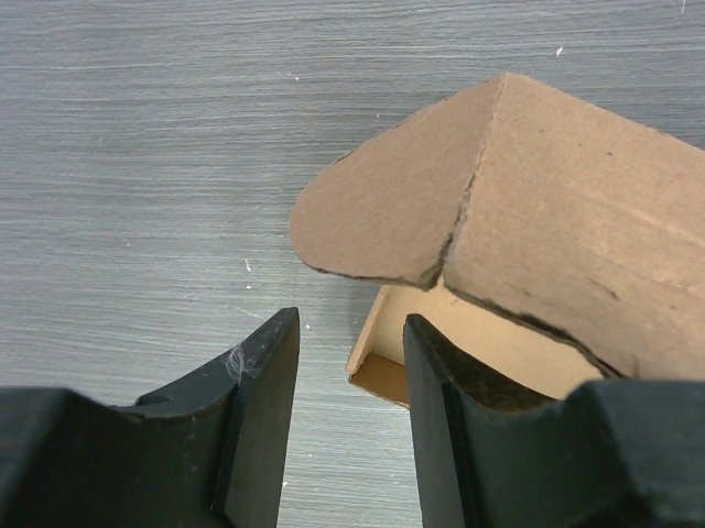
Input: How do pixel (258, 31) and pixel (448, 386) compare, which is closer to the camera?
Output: pixel (448, 386)
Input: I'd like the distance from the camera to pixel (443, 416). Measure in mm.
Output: 81 mm
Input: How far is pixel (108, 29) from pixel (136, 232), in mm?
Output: 157 mm
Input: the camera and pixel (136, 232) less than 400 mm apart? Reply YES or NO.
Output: YES
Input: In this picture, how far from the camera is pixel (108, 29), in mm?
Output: 327 mm
